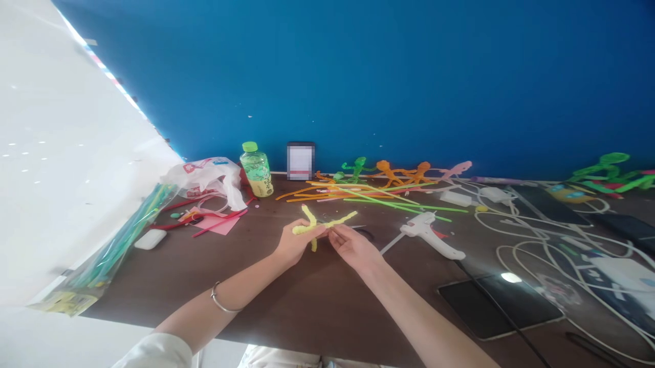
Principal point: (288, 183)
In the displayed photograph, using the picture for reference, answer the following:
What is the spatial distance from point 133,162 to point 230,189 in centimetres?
28.9

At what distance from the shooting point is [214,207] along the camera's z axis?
0.45 meters

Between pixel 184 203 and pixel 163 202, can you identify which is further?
pixel 184 203

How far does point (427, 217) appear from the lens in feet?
1.23

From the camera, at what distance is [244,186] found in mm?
504

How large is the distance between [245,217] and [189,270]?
6.76 inches

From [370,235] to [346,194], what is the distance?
0.15 m

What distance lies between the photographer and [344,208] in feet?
1.42

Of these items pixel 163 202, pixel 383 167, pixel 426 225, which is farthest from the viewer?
pixel 383 167

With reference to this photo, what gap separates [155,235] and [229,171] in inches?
10.18

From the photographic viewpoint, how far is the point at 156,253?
354mm

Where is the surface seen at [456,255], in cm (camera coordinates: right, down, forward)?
(32.0, 18.2, 31.0)

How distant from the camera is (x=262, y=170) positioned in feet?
1.27

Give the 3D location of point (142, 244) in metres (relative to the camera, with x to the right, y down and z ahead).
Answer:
(-0.323, 0.179, 0.361)

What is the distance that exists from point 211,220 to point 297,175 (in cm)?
30.5

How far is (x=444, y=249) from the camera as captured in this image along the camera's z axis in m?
0.32

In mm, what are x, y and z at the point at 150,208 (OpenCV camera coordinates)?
(-347, 83, 411)

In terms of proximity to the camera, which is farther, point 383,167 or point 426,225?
point 383,167

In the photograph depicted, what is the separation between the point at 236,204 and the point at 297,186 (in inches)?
8.76

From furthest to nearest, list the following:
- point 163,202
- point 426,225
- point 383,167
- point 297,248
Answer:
point 383,167, point 163,202, point 426,225, point 297,248

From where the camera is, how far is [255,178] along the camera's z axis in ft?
1.31

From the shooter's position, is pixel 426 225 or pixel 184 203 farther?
pixel 184 203

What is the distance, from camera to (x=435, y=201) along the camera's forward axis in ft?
1.45
